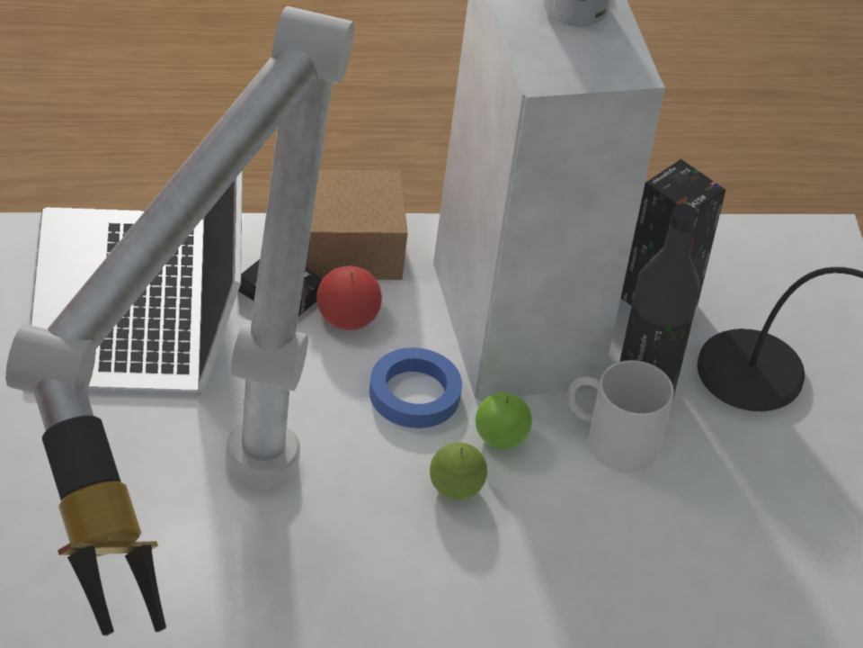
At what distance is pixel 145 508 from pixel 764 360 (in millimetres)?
811

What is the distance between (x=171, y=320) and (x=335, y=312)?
0.676 ft

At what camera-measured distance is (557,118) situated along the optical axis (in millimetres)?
2729

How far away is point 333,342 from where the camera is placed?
3.090m

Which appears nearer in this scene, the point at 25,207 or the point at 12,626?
the point at 12,626

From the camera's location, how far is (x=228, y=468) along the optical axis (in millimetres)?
2914

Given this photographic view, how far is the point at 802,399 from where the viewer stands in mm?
3099

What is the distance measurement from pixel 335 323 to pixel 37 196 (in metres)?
1.280

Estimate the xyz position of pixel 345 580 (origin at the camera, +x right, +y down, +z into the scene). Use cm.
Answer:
(-9.9, 29.5, 282.7)

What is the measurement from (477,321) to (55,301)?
0.533 metres

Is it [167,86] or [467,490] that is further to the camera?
[167,86]

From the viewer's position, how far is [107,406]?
2980 mm

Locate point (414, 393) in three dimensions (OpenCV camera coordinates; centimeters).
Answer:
(-2.1, 8.6, 304.2)

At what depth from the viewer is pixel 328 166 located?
433.4 cm

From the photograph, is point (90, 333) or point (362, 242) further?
point (362, 242)

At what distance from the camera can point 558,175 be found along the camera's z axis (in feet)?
9.164

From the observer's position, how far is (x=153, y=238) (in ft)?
8.229
